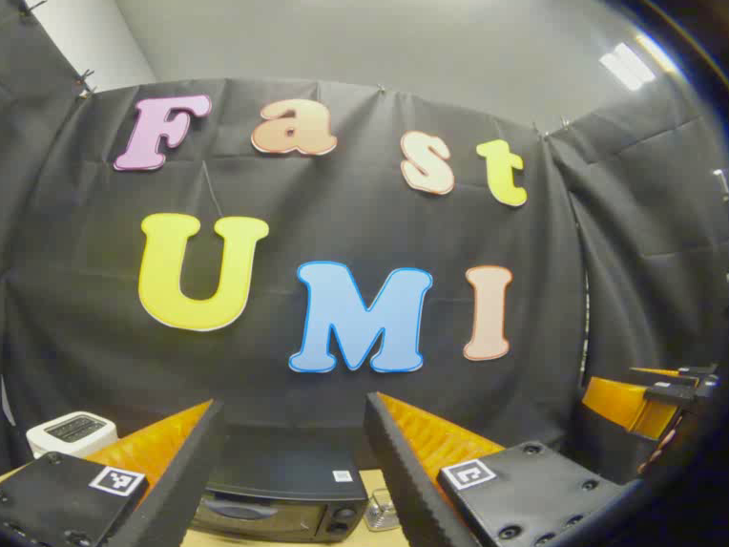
the spot at (247, 481) depth estimate: 377 mm
the spot at (293, 270) depth estimate: 732 mm
the spot at (443, 325) depth estimate: 833 mm
the spot at (173, 466) depth estimate: 70 mm
the spot at (115, 120) depth estimate: 621 mm
the spot at (245, 448) depth estimate: 499 mm
the spot at (257, 269) depth from viewpoint: 708 mm
real distance the spot at (293, 270) to the spot at (443, 325): 445 mm
